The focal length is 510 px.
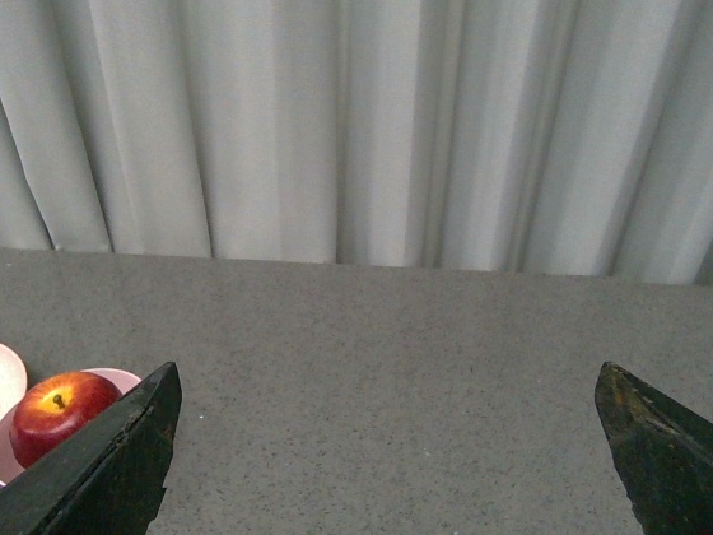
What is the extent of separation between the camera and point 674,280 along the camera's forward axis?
2.338ft

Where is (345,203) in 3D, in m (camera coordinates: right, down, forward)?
(-0.015, -0.089, 0.700)

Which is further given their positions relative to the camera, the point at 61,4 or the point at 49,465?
the point at 61,4

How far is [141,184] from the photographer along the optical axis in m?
0.640

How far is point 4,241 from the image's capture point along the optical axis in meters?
0.706

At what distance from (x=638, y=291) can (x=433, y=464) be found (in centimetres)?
41.1

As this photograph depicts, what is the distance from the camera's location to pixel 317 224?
68.6 centimetres

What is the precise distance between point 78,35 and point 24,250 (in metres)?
0.335

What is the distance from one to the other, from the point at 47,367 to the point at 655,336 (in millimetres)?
668

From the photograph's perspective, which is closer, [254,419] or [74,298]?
[254,419]

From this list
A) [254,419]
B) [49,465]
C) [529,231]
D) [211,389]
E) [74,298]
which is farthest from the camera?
[529,231]

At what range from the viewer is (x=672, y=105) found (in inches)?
24.83

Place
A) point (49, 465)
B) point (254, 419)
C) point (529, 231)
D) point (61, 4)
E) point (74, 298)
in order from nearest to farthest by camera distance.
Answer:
1. point (49, 465)
2. point (254, 419)
3. point (61, 4)
4. point (74, 298)
5. point (529, 231)

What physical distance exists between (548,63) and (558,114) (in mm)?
78

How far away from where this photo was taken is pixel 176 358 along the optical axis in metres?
0.532

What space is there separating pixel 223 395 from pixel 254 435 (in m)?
0.060

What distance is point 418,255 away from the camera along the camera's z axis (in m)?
0.726

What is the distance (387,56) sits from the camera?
56.7 cm

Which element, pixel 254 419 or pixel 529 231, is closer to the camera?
pixel 254 419

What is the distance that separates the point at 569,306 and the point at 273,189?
40.2cm

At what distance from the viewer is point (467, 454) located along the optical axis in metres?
0.439

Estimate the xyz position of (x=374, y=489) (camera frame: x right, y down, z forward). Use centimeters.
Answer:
(1.5, 17.8, 40.7)

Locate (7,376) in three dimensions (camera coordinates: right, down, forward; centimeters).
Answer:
(-34.1, 10.6, 47.9)
